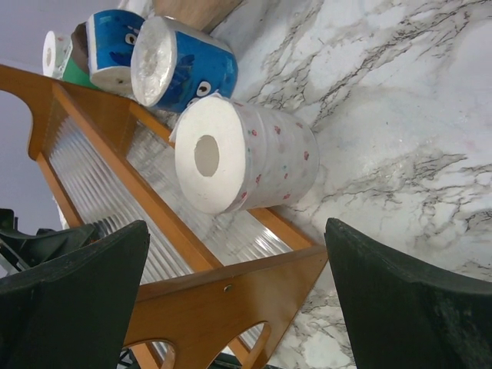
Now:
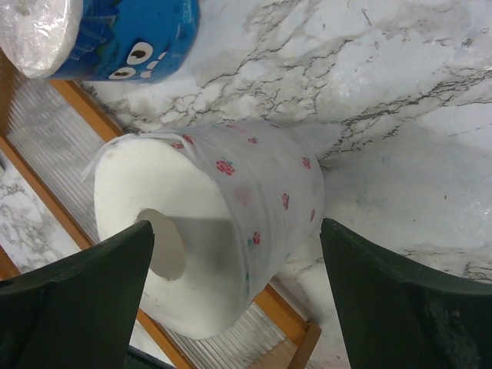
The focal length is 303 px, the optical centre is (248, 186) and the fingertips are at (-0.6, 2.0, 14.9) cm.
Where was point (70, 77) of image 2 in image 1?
[167, 104]
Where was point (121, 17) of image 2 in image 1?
[193, 67]
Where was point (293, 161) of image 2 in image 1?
[288, 121]
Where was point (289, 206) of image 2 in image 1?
[281, 133]
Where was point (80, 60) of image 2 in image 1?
[173, 89]
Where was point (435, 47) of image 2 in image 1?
[357, 43]
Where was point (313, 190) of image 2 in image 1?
[305, 140]
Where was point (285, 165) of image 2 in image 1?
[282, 120]
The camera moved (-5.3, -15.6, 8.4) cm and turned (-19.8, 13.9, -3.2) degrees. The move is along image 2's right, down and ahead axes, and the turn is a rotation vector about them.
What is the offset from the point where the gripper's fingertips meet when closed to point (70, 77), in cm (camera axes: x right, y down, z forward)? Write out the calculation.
Match in image 1: (167, 104)
Lens distortion: small
Corrected for the turn = (167, 104) rotated by (19.8, -13.9, 3.2) degrees = (64, -54)
Parallax in y = -54 - 77 = -131 px
Pixels from centre = -54 - 186 = -240 px
Depth = (focal length · move down - pixels from centre · move ahead) / parallax = (303 · (-15.6) - (-240) · 8.4) / (-131) = (-4726.8 - (-2016)) / (-131) = -2710.8 / (-131) = 20.7 cm
Right of the camera = (x - centre x) · depth / focal length = (70 - 248) · 20.7 / 303 = -12.2 cm
Down from the camera = (y - centre y) · depth / focal length = (77 - 186) · 20.7 / 303 = -7.4 cm
Offset = (right, down, depth) - fingertips = (-12.2, -7.4, 20.7) - (-0.6, 2.0, 14.9) = (-11.6, -9.4, 5.8) cm
Between the fingers? no
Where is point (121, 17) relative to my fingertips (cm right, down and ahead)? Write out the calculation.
Match in image 1: (193, 67)
Lens distortion: small
Corrected for the turn = (193, 67) rotated by (19.8, -13.9, 3.2) degrees = (99, -107)
Parallax in y = -107 - 17 = -124 px
Pixels from centre = -107 - 186 = -293 px
Depth = (focal length · move down - pixels from centre · move ahead) / parallax = (303 · (-15.6) - (-293) · 8.4) / (-124) = (-4726.8 - (-2461.2)) / (-124) = -2265.6 / (-124) = 18.3 cm
Right of the camera ≈ -7.8 cm
Down from the camera ≈ -10.4 cm
Offset = (right, down, depth) - fingertips = (-7.8, -10.4, 18.3) - (-0.6, 2.0, 14.9) = (-7.2, -12.4, 3.4) cm
Between the fingers? no
